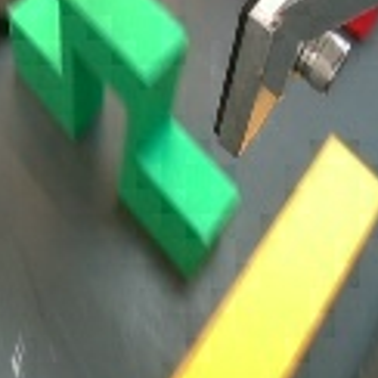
[request] please estimate depth for the green stepped block at [113, 88]
Tell me briefly.
[reply] The green stepped block at [113, 88] sits about 9.5 inches away.
[request] please estimate depth for the spot at pixel [19, 311]
Tell me briefly.
[reply] The spot at pixel [19, 311] sits about 10.6 inches away.
[request] please estimate depth for the spot at pixel [125, 370]
Tell me briefly.
[reply] The spot at pixel [125, 370] sits about 10.7 inches away.
[request] please estimate depth for the spot at pixel [140, 159]
Tell me briefly.
[reply] The spot at pixel [140, 159] sits about 10.5 inches away.
[request] please estimate depth for the spot at pixel [19, 249]
Tell me briefly.
[reply] The spot at pixel [19, 249] sits about 11.1 inches away.
[request] please estimate depth for the spot at pixel [97, 264]
Tell me briefly.
[reply] The spot at pixel [97, 264] sits about 11.3 inches away.
[request] Range to the spot at pixel [184, 234]? Tell me briefly.
[reply] Roughly 10.7 inches.
[request] Estimate the camera's range to the spot at pixel [339, 131]. Tell me briefly.
[reply] The depth is 14.1 inches.
